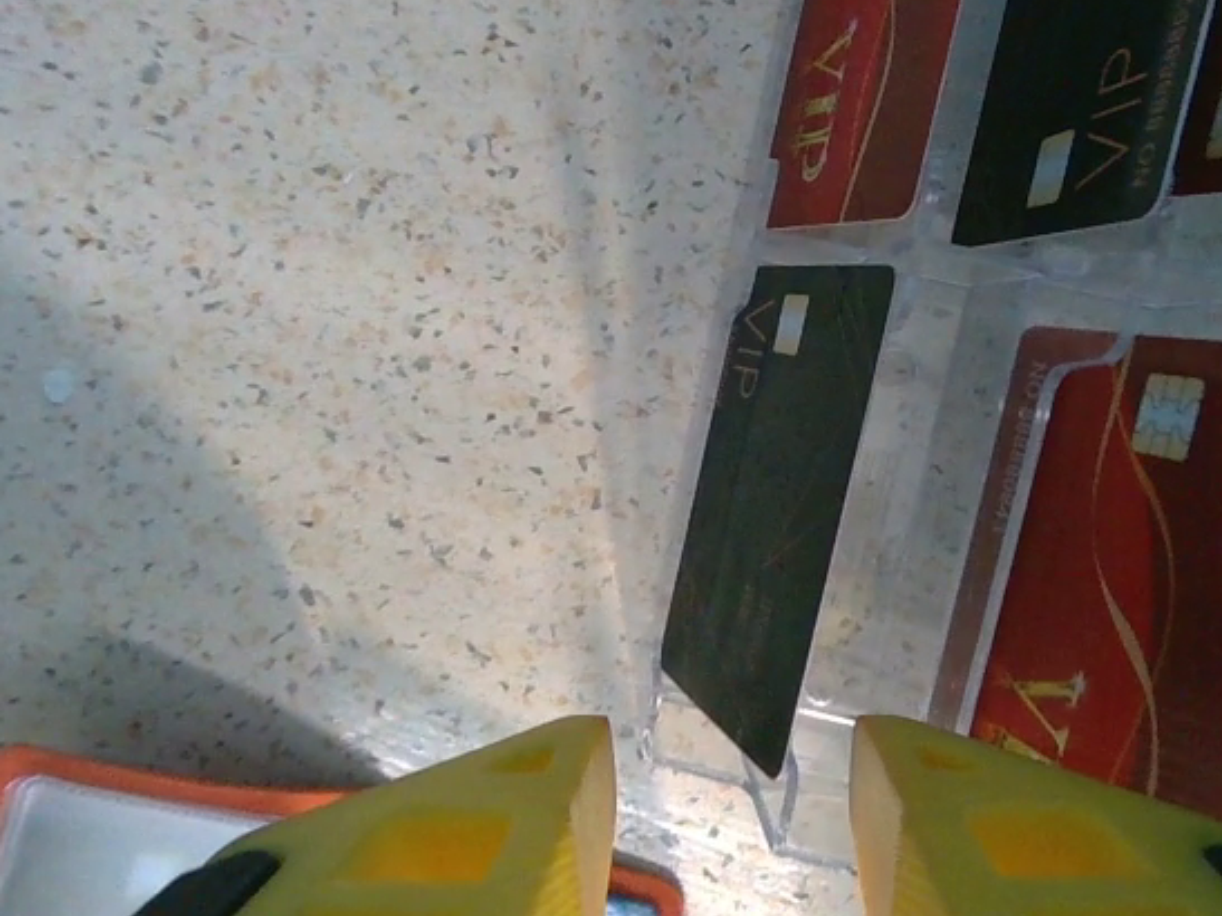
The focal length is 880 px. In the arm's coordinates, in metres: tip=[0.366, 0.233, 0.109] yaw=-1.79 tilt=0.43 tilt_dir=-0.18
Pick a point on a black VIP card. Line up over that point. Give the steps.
Black VIP card: at (796, 383)
Spot straight below the gripper: (736, 622)
Error right in the picture ≈ 0.011 m
Error up in the picture ≈ 0.042 m
Picture right, in the arm's axes = (cos(yaw), sin(yaw)) = (cos(-1.79), sin(-1.79)) = (-0.217, -0.976)
Picture up, in the arm's axes = (-sin(yaw), cos(yaw)) = (0.976, -0.217)
Move = error right × picture right + error up × picture up = 0.011 × (-0.217, -0.976) + 0.042 × (0.976, -0.217) = (0.039, -0.020) m
Target = tip + move = (0.366, 0.233) + (0.039, -0.020) = (0.405, 0.213) m
Distance to move = √(0.039² + (-0.020)²) = 0.044 m
Lined up before the move (within 0.02 m)? 0.044 ≥ 0.02, so no
